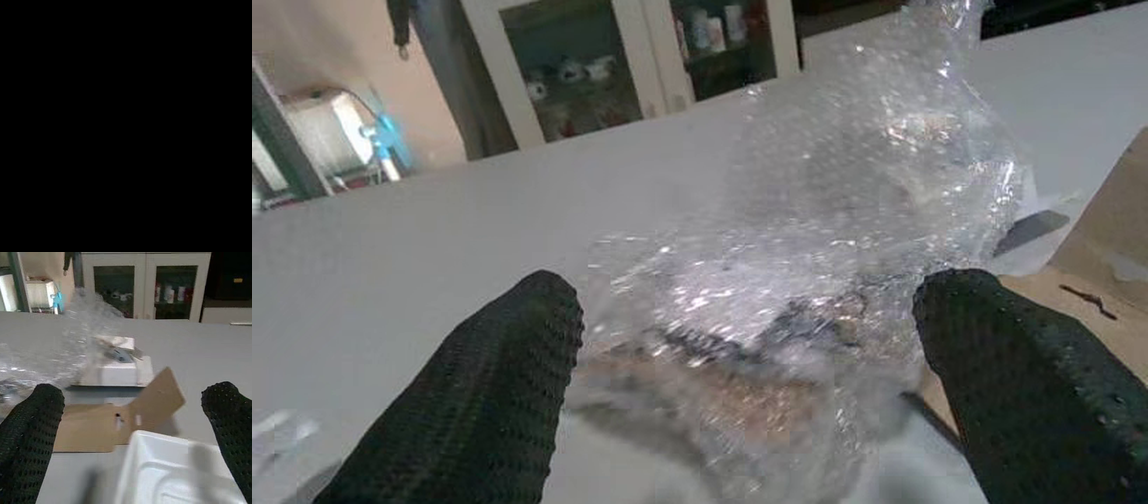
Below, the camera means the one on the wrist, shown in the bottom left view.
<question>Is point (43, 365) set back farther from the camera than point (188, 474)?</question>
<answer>yes</answer>
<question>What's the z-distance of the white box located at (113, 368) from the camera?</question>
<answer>24.6 centimetres</answer>
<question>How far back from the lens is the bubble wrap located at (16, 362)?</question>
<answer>22.1 centimetres</answer>
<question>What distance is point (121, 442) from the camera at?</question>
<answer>19.6 centimetres</answer>
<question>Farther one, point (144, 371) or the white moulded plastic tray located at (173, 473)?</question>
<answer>point (144, 371)</answer>
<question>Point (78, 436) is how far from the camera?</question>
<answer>20.1 centimetres</answer>
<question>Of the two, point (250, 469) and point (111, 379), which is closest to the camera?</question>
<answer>point (250, 469)</answer>
